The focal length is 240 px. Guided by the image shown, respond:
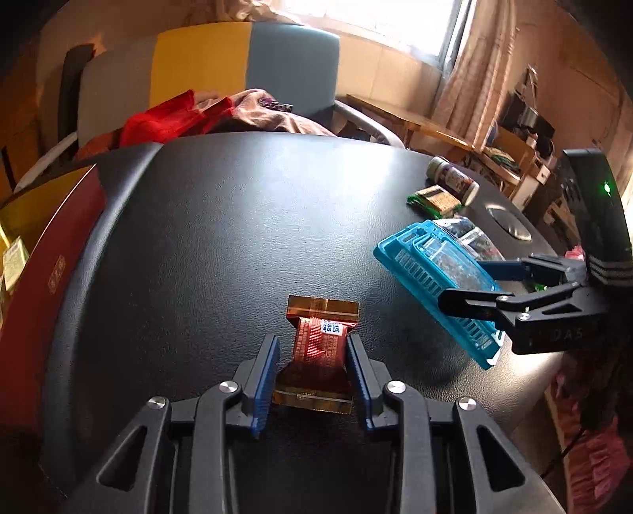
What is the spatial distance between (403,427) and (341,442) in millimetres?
84

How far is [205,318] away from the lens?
0.158 m

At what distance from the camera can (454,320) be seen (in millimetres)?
155

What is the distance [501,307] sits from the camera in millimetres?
115

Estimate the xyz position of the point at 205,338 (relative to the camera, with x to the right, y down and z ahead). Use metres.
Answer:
(-0.071, 0.041, 0.148)

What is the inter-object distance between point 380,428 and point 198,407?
0.189ft

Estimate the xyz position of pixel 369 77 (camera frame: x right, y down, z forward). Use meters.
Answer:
(0.332, -1.136, 1.017)

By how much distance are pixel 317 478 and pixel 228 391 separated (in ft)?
0.283

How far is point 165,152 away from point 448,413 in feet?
1.539

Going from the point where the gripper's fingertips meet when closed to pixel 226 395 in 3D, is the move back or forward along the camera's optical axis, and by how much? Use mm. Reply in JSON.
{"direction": "back", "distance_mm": 60}

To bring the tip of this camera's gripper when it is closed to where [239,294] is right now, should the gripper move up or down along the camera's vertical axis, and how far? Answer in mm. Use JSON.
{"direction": "up", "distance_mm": 21}

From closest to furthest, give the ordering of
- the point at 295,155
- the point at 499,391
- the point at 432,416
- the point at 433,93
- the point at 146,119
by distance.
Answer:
the point at 432,416
the point at 499,391
the point at 295,155
the point at 146,119
the point at 433,93

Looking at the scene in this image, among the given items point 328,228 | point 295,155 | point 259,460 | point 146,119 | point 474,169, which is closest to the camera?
point 259,460

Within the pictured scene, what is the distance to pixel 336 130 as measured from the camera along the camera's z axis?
1.213 metres

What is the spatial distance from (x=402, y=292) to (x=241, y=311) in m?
0.136

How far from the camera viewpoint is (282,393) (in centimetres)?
10.9

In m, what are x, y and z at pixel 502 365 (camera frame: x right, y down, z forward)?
(0.180, 0.084, 0.165)

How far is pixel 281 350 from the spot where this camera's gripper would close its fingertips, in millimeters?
32

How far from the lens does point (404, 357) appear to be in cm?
16.2

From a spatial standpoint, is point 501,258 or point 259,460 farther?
point 501,258

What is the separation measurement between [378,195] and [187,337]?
0.282 m

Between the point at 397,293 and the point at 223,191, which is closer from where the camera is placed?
the point at 397,293

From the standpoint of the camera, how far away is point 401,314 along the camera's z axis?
0.616 feet

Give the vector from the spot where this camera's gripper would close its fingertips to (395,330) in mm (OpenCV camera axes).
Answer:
(65, 7, 46)

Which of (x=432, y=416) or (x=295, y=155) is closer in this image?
(x=432, y=416)

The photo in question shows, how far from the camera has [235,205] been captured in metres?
0.244

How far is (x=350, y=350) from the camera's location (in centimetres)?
10.2
